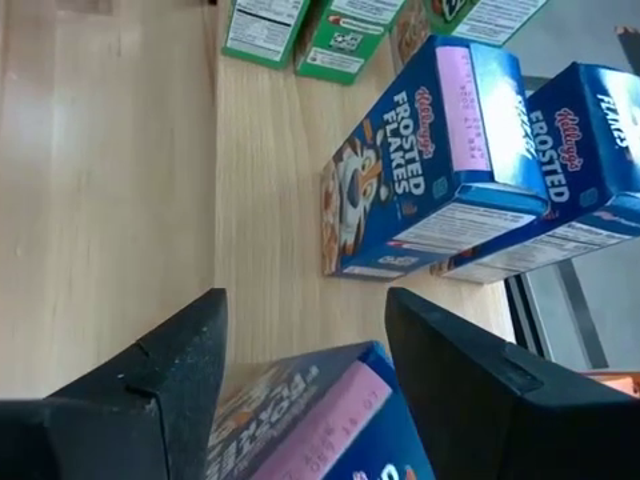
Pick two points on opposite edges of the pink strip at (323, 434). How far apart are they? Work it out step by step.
Physical span: about 1.2 cm
Edges: (304, 417), (343, 451)
Span in the image = sqrt((343 - 304)^2 + (451 - 417)^2) = 52 px
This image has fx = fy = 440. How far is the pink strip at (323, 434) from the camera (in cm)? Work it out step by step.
Depth = focal length * physical span / span in the image = 440 * 1.2 / 52 = 10.2 cm
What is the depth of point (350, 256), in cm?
22.6
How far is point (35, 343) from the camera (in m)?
0.245
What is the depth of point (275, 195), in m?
0.268
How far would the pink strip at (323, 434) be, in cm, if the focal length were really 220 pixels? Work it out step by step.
Depth = focal length * physical span / span in the image = 220 * 1.2 / 52 = 5.1 cm
